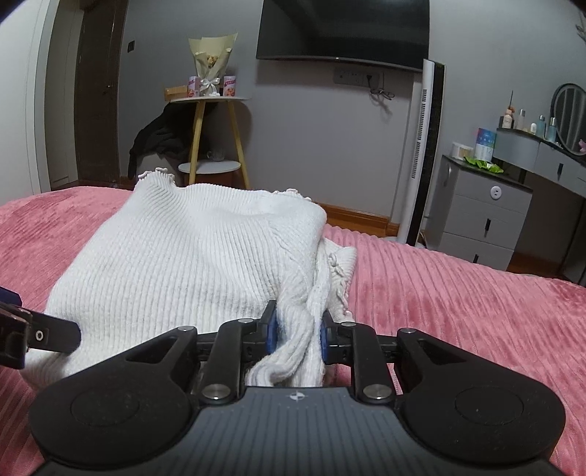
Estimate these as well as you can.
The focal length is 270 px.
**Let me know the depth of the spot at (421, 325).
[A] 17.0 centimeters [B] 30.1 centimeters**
[A] 17.0 centimeters

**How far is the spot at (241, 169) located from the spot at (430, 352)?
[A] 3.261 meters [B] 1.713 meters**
[B] 1.713 meters

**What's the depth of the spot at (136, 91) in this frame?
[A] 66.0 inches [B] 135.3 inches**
[A] 66.0 inches

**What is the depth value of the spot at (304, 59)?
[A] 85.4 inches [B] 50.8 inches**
[B] 50.8 inches

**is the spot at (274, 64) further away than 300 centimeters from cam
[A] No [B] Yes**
[A] No

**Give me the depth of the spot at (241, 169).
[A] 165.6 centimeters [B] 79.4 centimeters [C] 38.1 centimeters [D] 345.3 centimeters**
[A] 165.6 centimeters

